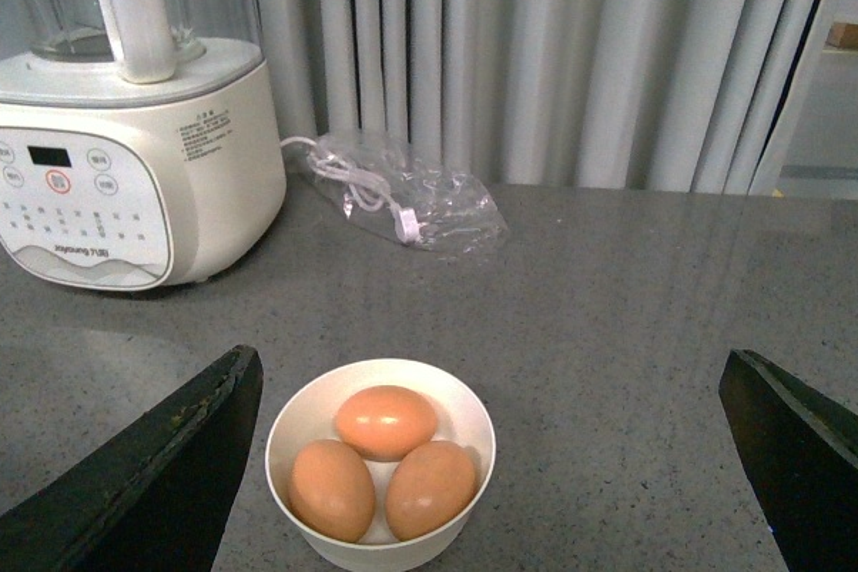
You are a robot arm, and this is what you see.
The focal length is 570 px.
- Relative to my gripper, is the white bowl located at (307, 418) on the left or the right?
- left
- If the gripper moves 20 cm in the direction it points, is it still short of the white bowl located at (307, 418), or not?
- no
